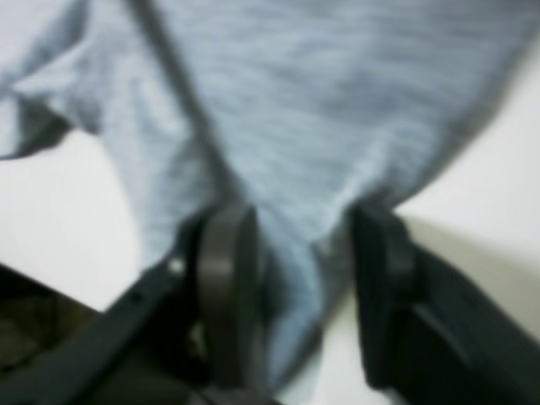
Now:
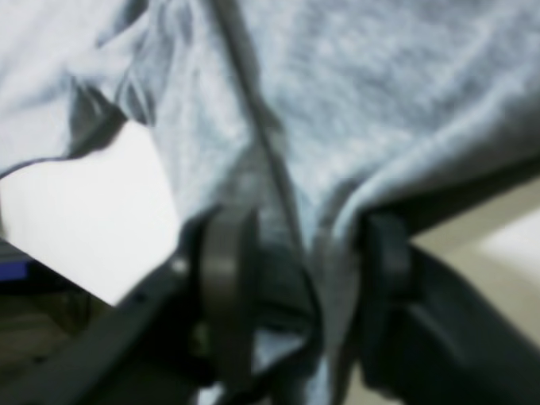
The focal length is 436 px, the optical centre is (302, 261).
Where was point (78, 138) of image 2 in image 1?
[26, 137]
